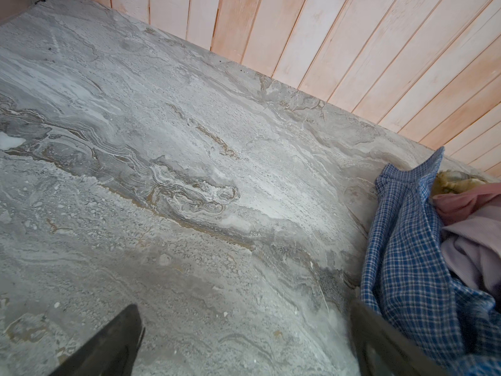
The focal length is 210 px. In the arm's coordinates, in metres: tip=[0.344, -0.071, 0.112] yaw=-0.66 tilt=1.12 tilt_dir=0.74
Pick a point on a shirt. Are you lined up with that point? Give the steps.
Shirt: pixel (405, 253)
Spot straight below the gripper: (203, 333)
Error right in the image ≈ 0.194 m
Error up in the image ≈ 0.065 m
Image right, in the arm's axes = (cos(yaw), sin(yaw)) = (cos(-0.66), sin(-0.66)) = (0.790, -0.613)
Image up, in the arm's axes = (-sin(yaw), cos(yaw)) = (0.613, 0.790)
Move = error right · image right + error up · image up = 0.194 · (0.790, -0.613) + 0.065 · (0.613, 0.790) = (0.193, -0.068) m
New position = tip + move = (0.344, -0.071) + (0.193, -0.068) = (0.537, -0.139) m
Distance to move = √(0.193² + (-0.068)²) = 0.205 m
Lined up (within 0.02 m)? 0.205 ≥ 0.02, so no
